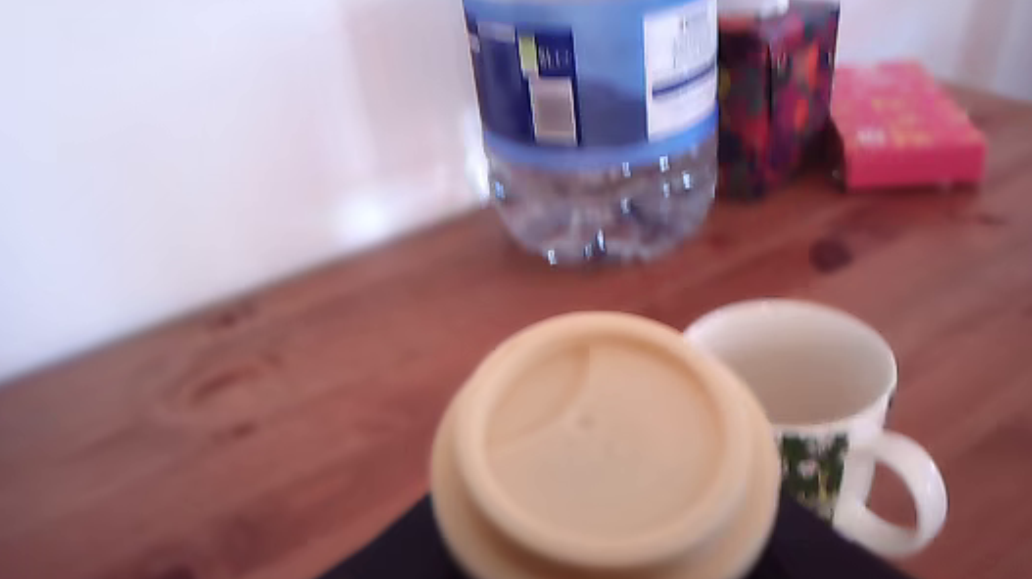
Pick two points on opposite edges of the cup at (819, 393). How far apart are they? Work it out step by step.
Physical span ≈ 11.2 cm
Endpoints: (761, 300), (917, 548)
Span in the image = sqrt((917 - 761)^2 + (548 - 300)^2) = 293 px
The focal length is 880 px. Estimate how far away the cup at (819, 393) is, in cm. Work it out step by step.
Distance from the camera = focal length * physical span / span in the image = 880 * 11.2 / 293 = 33.6 cm
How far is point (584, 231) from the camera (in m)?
0.544
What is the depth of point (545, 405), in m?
0.089
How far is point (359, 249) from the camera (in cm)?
61.0
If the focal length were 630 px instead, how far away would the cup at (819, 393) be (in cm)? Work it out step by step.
Distance from the camera = focal length * physical span / span in the image = 630 * 11.2 / 293 = 24.1 cm
